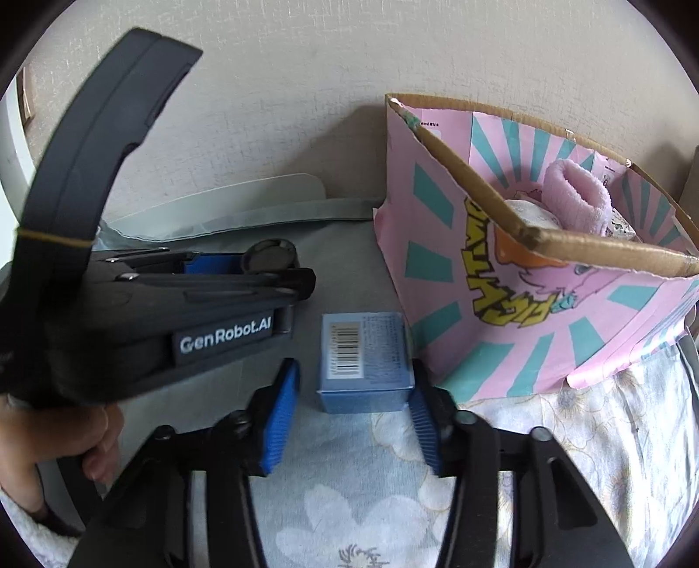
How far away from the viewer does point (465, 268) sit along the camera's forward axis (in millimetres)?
66

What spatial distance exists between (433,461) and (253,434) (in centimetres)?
5.6

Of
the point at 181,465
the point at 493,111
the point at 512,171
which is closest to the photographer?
the point at 181,465

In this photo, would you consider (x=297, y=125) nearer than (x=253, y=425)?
No

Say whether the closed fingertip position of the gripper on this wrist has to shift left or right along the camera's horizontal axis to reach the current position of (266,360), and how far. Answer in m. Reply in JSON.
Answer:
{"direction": "left", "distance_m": 0.044}

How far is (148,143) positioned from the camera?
146mm

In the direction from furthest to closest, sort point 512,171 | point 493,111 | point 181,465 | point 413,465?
point 512,171
point 493,111
point 413,465
point 181,465

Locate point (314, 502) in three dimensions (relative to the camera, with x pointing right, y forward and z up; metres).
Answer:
(-0.014, 0.087, -0.085)

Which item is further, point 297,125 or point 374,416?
point 297,125

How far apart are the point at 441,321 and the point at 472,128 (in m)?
0.159

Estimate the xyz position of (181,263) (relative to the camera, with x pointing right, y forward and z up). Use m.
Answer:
(-0.090, 0.123, 0.018)

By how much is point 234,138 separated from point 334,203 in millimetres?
97

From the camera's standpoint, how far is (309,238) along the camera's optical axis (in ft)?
0.624

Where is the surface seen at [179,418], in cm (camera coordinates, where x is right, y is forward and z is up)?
(-8.7, 10.8, -6.3)

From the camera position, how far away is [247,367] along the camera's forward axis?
12.9 cm

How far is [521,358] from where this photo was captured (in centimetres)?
7.5

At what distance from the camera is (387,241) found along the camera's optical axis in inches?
6.65

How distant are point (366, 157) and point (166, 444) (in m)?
0.215

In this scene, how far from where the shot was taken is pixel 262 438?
7.0 cm

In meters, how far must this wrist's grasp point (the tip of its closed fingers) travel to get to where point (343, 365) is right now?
0.034

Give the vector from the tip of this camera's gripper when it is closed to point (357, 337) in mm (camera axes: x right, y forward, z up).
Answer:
(2, -25, 21)

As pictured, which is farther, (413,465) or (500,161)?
(500,161)

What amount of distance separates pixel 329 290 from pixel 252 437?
102 millimetres

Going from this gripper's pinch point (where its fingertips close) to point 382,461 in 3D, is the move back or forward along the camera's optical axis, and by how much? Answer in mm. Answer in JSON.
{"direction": "back", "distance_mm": 31}

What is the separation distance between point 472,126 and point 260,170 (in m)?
0.168

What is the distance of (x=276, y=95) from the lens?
144mm

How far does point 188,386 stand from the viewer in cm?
11.9
